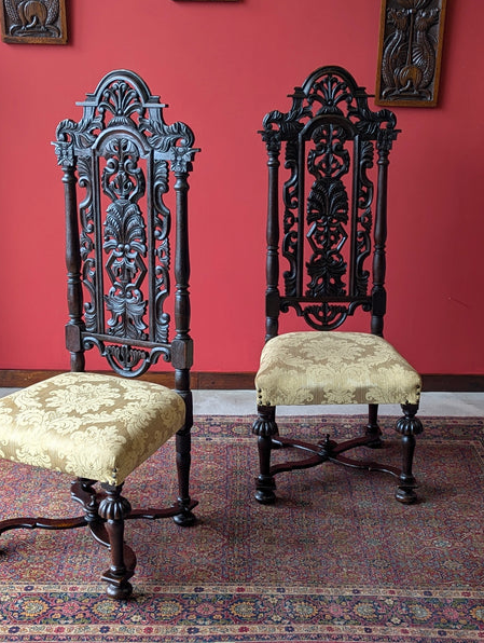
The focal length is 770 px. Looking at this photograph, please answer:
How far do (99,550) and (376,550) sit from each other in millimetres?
868

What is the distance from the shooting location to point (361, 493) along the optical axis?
276cm

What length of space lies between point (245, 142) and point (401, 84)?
730 mm

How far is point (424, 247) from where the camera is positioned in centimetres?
363

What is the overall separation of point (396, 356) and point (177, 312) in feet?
2.68

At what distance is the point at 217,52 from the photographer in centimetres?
341

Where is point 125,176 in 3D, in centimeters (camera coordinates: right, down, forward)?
(-36, -45, 237)

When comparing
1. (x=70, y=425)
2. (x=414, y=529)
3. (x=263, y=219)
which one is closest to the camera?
(x=70, y=425)

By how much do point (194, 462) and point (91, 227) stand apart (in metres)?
1.05

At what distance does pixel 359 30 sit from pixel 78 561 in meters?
2.48

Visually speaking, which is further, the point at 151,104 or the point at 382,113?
the point at 382,113

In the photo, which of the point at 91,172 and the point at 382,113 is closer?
the point at 91,172

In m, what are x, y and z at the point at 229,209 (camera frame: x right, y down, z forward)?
(-0.06, -0.52, 3.57)

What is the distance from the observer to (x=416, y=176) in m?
3.53

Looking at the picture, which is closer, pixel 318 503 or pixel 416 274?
pixel 318 503

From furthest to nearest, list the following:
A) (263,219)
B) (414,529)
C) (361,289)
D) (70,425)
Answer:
(263,219)
(361,289)
(414,529)
(70,425)

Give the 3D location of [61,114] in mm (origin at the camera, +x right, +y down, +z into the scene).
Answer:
(-810, -928, 3471)

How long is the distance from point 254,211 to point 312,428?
1039mm

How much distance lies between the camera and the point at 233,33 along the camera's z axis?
3394mm

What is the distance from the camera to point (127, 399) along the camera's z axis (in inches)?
89.8

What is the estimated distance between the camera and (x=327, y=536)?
8.16 feet

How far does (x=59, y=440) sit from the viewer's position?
208 cm

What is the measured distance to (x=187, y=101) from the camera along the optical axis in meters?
3.46
